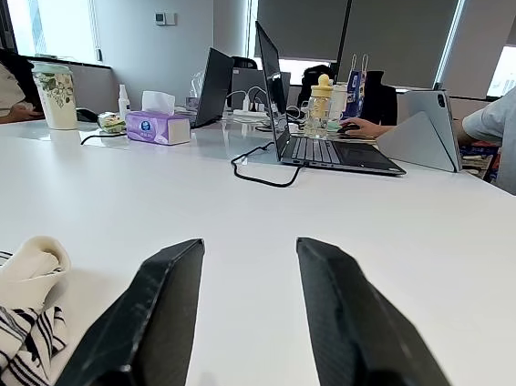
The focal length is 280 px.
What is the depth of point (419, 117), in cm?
66.5
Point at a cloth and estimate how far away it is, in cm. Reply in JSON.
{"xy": [15, 334], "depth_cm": 12.9}
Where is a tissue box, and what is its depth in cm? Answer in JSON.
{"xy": [155, 127], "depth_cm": 64.5}
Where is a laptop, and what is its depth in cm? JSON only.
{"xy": [220, 64], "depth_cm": 96.7}
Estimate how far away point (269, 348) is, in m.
0.165
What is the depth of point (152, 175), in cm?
44.1
